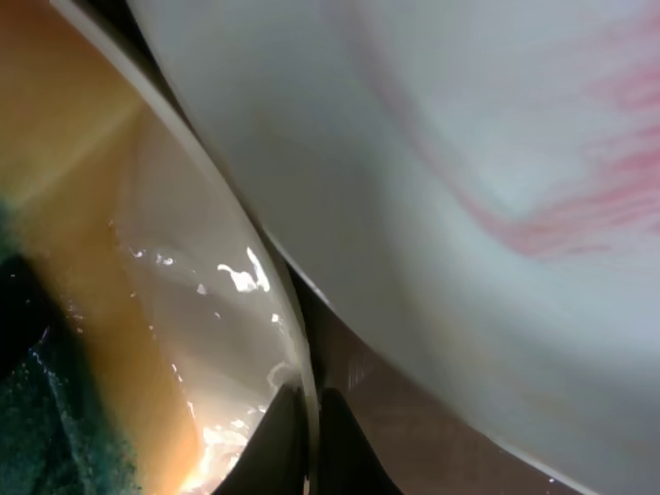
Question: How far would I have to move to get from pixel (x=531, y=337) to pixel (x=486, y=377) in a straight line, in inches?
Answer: 0.6 in

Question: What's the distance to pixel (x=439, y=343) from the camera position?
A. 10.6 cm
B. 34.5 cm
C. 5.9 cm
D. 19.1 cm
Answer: A

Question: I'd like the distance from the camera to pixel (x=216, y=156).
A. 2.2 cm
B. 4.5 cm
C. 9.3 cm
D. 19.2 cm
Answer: C

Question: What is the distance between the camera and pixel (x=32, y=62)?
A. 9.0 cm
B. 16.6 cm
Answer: A

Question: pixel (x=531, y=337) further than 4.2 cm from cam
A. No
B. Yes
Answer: B

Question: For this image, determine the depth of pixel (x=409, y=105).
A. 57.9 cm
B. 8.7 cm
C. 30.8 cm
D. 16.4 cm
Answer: B

